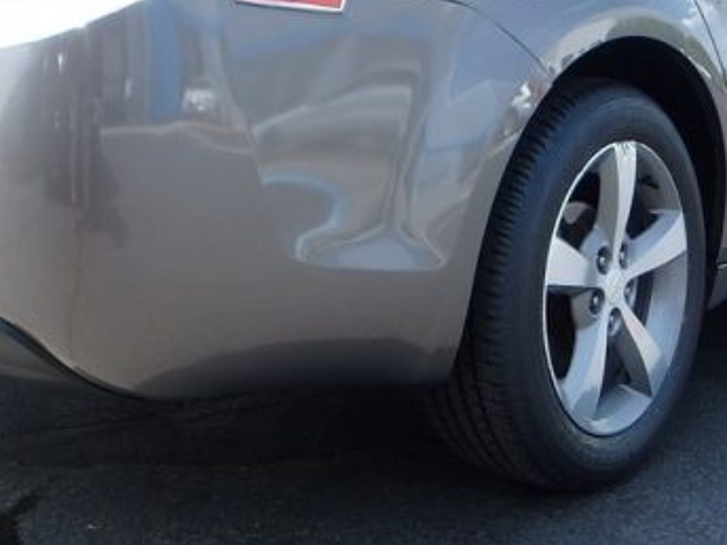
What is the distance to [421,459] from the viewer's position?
8.55 feet

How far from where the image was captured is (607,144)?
7.58ft

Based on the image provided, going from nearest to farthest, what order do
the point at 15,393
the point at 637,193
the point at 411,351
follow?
the point at 411,351, the point at 637,193, the point at 15,393

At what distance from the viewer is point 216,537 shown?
7.24 feet

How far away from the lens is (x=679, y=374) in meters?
2.62

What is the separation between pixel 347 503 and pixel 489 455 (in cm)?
31

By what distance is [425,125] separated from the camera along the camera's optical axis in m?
1.91

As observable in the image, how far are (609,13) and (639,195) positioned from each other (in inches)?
18.6

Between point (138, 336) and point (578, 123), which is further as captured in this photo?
point (578, 123)

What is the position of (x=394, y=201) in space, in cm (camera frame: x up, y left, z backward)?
(12, -5, -189)

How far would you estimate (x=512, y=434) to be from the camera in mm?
2182

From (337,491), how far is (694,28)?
1237mm

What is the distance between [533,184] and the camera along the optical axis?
213cm

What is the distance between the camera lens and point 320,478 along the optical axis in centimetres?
249

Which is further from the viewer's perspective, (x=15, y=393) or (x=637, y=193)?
(x=15, y=393)

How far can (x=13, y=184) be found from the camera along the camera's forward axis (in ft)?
5.31

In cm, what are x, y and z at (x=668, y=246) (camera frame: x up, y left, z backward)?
(6, -66, -254)

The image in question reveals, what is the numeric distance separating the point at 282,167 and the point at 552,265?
695mm

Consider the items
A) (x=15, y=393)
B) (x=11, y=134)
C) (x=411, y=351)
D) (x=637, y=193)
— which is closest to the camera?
(x=11, y=134)

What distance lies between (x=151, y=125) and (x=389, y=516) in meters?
1.03

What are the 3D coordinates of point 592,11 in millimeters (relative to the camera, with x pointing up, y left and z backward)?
(493, -433, -2185)

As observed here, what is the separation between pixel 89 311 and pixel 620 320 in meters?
1.23

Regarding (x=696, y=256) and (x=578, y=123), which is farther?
(x=696, y=256)
